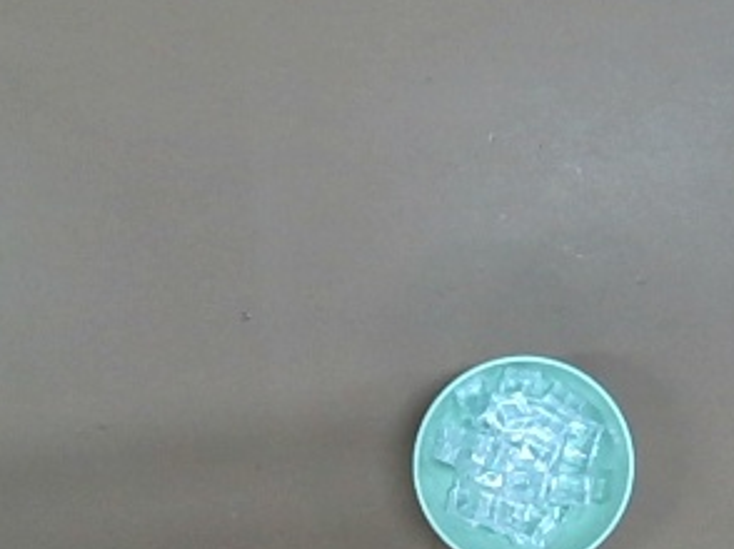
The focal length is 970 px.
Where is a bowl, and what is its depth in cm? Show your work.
Pixel: (435, 477)
Edge pixels: (412, 475), (634, 455)
Size in the image = √((634 - 412)² + (475 - 455)²) = 223 px
True size ≈ 13.6 cm
Distance = focal length · true size / size in the image = 970 · 13.6 / 223 = 59.2 cm
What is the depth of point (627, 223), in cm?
62.9
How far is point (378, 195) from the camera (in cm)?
62.8
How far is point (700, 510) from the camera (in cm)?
64.2
